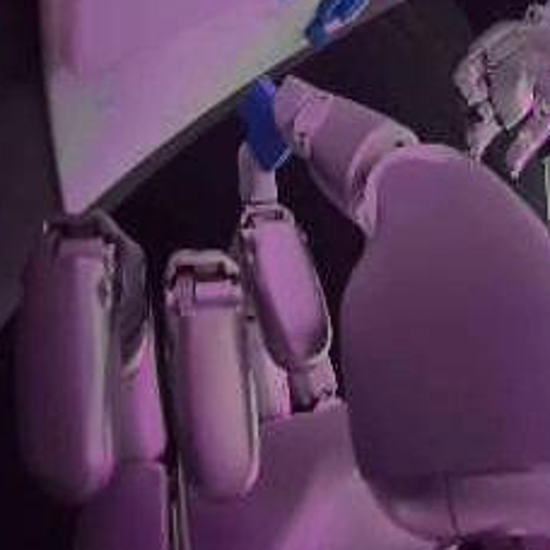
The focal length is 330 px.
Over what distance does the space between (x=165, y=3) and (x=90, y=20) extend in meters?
0.028

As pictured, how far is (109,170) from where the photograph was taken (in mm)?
175

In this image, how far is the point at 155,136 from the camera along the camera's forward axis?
0.643ft

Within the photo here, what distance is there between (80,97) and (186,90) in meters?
0.087

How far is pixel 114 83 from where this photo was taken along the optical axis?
0.372 ft

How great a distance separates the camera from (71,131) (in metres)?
0.113

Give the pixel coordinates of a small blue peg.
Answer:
(266,119)

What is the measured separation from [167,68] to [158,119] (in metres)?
0.042

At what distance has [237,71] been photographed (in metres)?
0.222

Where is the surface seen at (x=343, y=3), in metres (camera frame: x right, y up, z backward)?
(0.051, 0.180, -0.226)

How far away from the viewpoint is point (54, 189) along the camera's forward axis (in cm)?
13.8

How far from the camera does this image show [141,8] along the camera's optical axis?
7.7 cm

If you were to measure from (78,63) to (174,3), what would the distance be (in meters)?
0.035

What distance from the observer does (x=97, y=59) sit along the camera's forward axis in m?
0.079

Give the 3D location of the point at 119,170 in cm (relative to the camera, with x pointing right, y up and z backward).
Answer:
(-9.8, 4.9, -18.9)
